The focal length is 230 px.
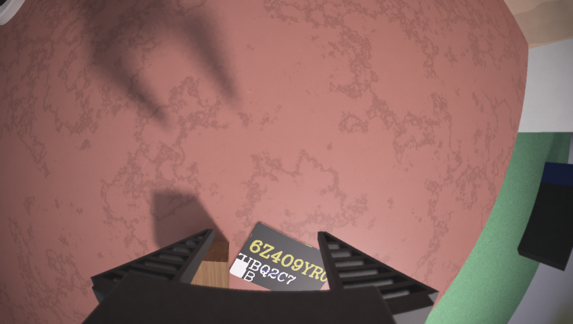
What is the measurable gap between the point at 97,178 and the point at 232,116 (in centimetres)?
13.0

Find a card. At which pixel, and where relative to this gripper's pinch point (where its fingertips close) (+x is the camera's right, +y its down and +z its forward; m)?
[279, 262], offset (0.006, 0.046, 0.065)

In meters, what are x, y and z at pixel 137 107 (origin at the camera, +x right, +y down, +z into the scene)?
(-0.119, -0.043, 0.156)

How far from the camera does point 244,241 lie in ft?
0.59

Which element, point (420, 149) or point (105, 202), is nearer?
point (105, 202)

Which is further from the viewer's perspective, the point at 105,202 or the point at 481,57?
the point at 481,57

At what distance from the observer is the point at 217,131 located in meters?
0.17

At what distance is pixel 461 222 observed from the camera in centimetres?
23.5

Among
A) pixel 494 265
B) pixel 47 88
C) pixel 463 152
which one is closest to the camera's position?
pixel 47 88

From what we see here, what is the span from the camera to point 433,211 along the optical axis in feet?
0.72

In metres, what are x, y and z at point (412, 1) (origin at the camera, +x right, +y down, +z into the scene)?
(0.151, -0.192, 0.203)

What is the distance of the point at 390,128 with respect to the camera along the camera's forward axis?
0.662ft

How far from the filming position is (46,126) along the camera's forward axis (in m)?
0.13

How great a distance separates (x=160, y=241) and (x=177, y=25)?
18.2cm

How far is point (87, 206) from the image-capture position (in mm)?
149

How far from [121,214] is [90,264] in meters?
0.07

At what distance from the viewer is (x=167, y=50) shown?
0.518ft

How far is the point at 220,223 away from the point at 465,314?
8.030 ft
